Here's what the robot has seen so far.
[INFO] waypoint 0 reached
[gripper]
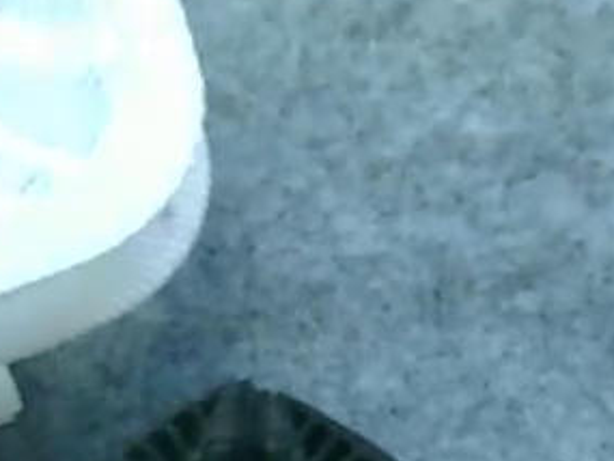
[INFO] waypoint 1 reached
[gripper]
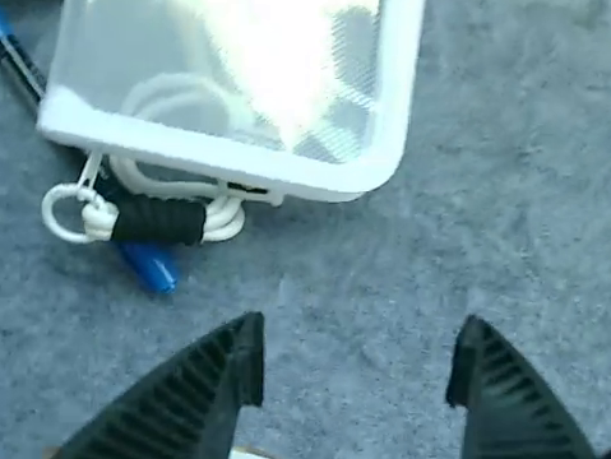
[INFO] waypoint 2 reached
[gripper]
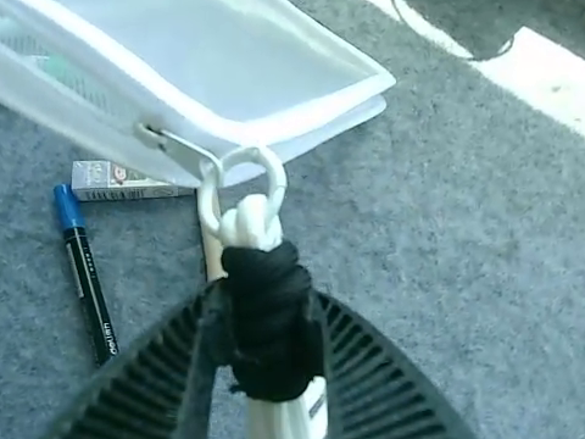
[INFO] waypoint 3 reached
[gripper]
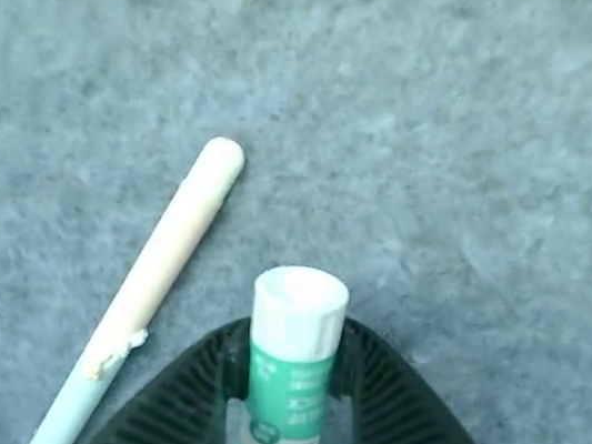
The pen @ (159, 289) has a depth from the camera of 5.8 in.
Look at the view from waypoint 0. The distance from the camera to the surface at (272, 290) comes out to 5.4 in.
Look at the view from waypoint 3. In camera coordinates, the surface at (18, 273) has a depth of 6.5 in.
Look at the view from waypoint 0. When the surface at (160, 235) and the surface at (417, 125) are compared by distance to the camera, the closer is the surface at (160, 235).
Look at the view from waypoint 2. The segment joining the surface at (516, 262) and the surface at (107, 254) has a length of 8.7 in.
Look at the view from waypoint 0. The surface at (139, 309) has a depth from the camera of 5.5 in.
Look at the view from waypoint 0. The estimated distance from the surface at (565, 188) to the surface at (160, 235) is 2.3 in.
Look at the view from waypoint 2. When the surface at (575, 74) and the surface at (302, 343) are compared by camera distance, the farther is the surface at (575, 74).
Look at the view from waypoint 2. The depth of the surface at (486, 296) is 11.9 in.
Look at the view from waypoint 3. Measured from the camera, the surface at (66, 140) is 5.9 in away.
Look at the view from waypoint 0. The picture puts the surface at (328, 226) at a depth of 5.5 in.
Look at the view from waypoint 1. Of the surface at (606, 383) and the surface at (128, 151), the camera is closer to the surface at (128, 151).
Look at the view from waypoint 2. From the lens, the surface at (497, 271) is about 12.2 in away.
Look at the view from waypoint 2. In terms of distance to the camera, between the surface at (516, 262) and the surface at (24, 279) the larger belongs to the surface at (516, 262).
